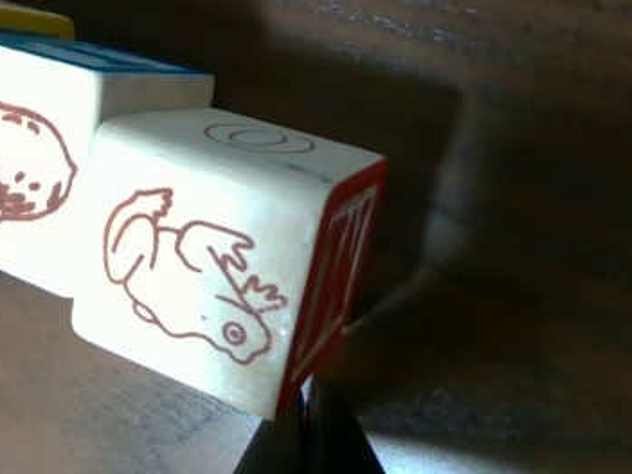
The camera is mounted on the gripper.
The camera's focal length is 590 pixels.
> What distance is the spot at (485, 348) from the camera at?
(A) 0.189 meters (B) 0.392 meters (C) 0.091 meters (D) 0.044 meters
(C)
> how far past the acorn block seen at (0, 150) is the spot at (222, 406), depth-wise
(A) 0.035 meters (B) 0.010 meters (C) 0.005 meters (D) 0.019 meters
(A)
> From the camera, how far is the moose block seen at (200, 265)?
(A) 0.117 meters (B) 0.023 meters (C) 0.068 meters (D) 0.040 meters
(C)
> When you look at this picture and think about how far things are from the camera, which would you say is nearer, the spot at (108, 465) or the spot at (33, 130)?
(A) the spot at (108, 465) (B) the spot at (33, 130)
(B)
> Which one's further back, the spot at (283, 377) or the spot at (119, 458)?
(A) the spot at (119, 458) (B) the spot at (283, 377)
(A)
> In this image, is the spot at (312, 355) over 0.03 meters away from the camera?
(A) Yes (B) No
(A)
